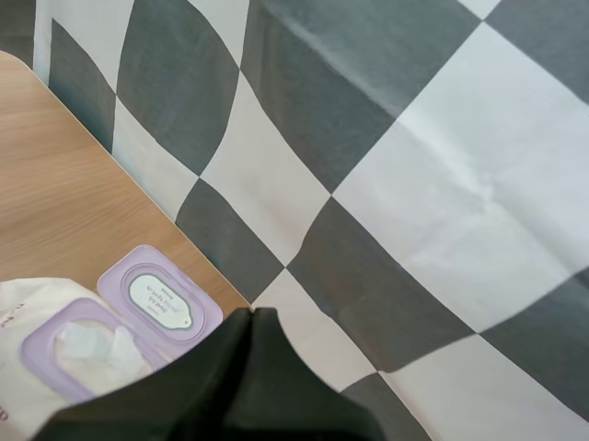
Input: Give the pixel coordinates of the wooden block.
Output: Not in view
Input: What's the range from the camera to the point at (464, 166), in centimeters? No need to be exact.
Output: 24
Input: Estimate the camera's range to the point at (421, 20). Answer in centimeters. No need to be exact.
Output: 23
Input: Tell me the distance between the lid at pixel (158, 299) and the point at (422, 220). Answer in centimeters. No need to be exact.
Output: 24
